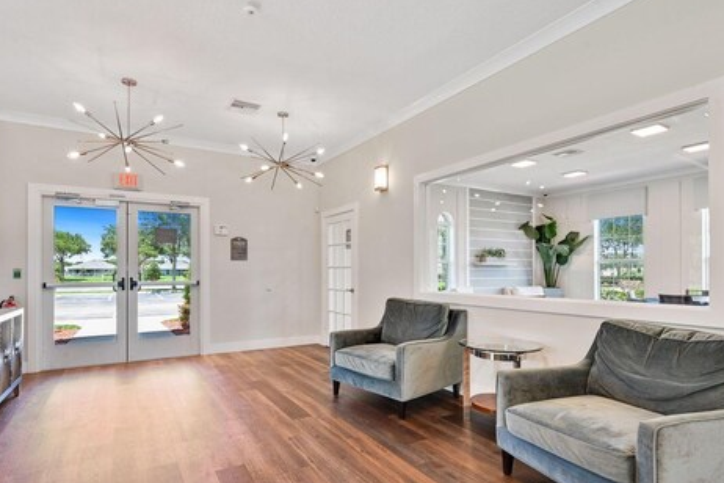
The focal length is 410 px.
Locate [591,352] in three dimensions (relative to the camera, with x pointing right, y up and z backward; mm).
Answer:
(1431, -701, -2617)

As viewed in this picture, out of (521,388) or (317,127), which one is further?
(317,127)

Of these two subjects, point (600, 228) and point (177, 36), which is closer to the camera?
point (177, 36)

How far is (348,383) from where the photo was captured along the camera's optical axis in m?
3.59

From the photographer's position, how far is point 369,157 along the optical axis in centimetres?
527

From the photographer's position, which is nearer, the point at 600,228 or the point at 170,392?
the point at 170,392

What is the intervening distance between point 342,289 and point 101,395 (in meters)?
3.24

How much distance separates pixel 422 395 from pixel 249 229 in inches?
140

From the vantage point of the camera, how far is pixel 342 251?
5.93 meters

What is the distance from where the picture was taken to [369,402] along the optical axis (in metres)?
3.60

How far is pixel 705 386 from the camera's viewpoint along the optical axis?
6.59ft

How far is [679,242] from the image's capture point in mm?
4681

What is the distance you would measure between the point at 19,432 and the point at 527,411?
3.50 meters

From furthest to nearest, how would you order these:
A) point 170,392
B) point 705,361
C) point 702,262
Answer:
point 170,392, point 702,262, point 705,361

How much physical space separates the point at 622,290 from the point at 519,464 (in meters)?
2.83

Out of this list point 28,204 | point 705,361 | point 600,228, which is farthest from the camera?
point 600,228

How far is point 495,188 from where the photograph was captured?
5.53m

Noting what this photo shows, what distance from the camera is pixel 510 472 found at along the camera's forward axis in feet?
7.77

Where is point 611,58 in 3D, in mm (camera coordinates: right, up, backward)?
(1624, 1184, -2855)

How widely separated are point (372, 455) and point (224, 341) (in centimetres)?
361

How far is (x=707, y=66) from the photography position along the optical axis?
7.96ft

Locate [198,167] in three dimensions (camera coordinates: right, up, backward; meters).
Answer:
(-2.25, 1.01, -5.53)

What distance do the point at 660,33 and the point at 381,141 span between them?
9.43ft
